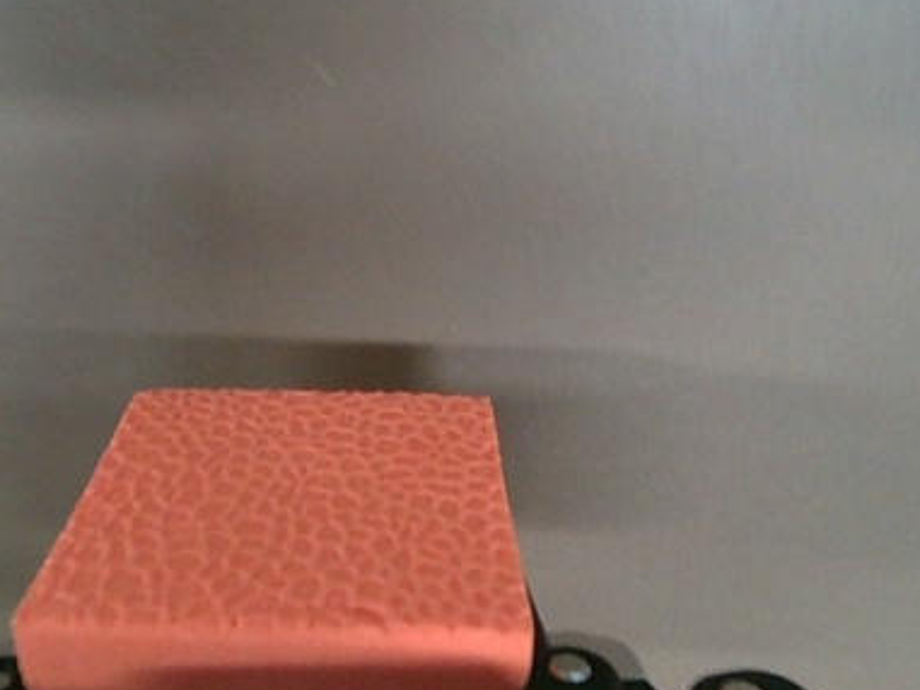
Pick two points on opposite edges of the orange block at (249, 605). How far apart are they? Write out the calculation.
True size ≈ 5.9 cm
Endpoints: (22, 605), (527, 605)
Size in the image = 527 − 22 = 505 px
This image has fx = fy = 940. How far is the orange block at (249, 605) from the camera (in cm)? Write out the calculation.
Depth = focal length × true size / size in the image = 940 × 5.9 / 505 = 11.0 cm
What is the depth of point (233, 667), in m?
0.107
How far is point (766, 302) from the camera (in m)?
0.171
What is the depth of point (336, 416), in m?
0.148
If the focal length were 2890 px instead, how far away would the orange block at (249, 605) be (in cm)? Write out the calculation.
Depth = focal length × true size / size in the image = 2890 × 5.9 / 505 = 33.8 cm
